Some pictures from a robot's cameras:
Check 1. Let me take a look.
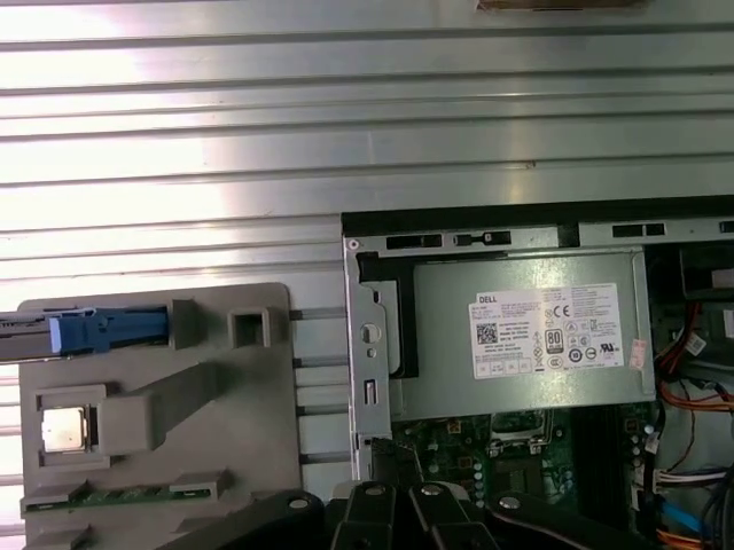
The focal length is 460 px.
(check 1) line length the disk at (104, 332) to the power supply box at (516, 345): 9 inches
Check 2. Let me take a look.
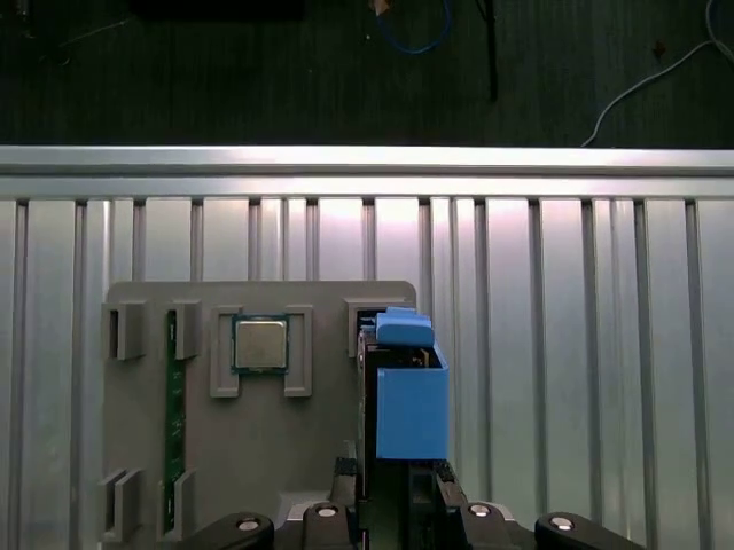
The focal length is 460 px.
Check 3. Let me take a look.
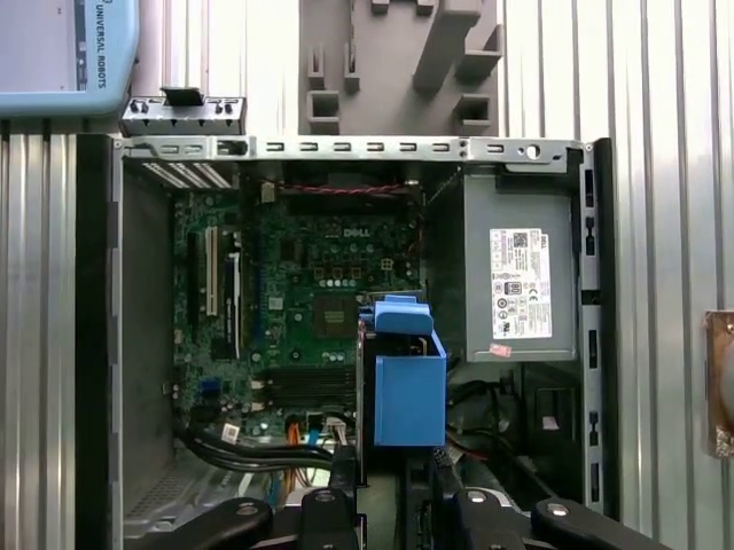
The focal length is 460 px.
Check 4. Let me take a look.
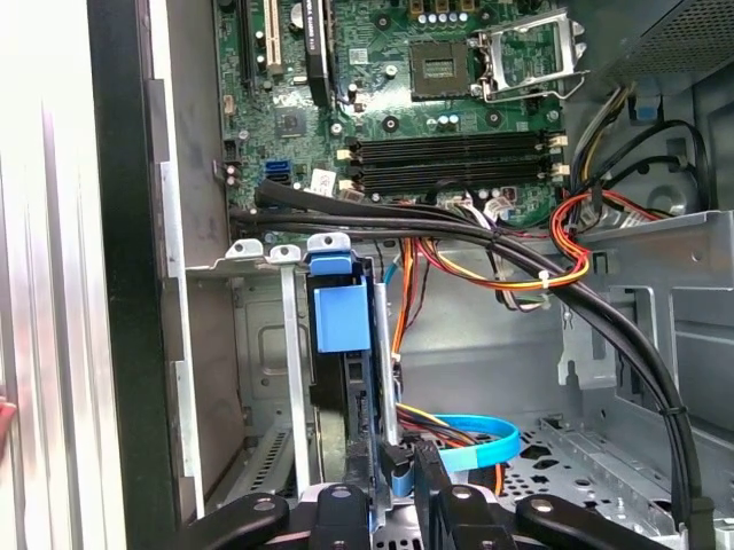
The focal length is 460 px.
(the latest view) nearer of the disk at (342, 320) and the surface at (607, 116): the disk at (342, 320)
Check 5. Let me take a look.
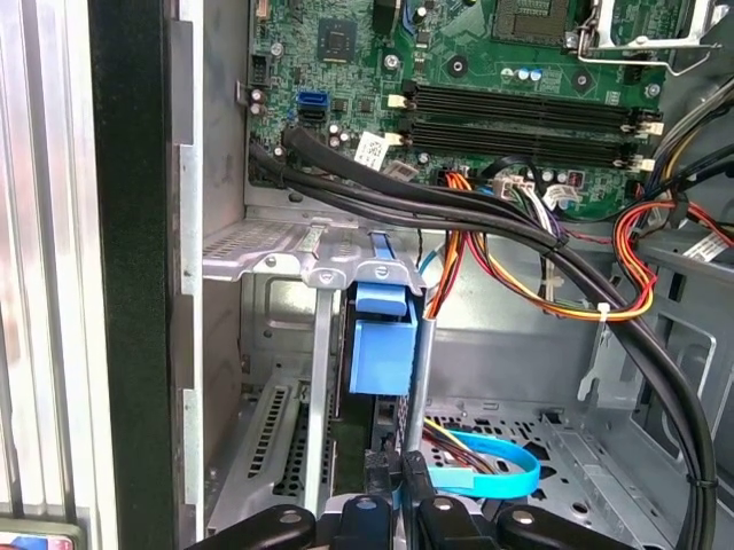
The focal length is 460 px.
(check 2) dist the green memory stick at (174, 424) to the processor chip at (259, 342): 3 inches
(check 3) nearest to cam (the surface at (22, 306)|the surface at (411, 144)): the surface at (411, 144)
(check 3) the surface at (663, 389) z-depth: 19 inches
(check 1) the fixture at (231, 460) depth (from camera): 14 inches
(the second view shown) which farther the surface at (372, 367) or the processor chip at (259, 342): the processor chip at (259, 342)
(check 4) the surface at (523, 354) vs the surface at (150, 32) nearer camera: the surface at (150, 32)
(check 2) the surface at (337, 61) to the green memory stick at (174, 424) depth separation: 34 inches
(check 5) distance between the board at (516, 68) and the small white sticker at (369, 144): 5 inches
